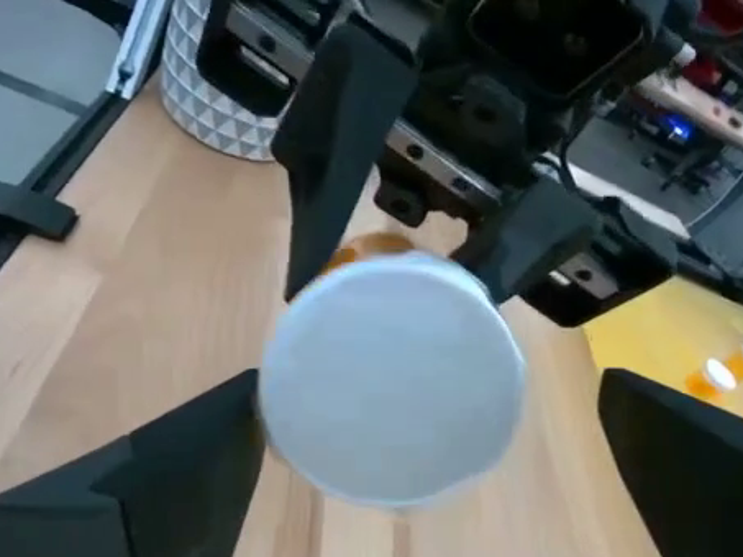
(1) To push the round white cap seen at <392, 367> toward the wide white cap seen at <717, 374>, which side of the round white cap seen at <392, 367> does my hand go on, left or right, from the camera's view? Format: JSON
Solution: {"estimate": "left"}
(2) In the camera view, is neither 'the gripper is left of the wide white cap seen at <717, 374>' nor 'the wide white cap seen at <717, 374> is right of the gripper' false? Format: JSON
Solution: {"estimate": "yes"}
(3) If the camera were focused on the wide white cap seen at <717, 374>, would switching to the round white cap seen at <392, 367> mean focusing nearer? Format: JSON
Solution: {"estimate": "yes"}
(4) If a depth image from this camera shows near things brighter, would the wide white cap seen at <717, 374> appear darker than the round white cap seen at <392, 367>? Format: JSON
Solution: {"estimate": "yes"}
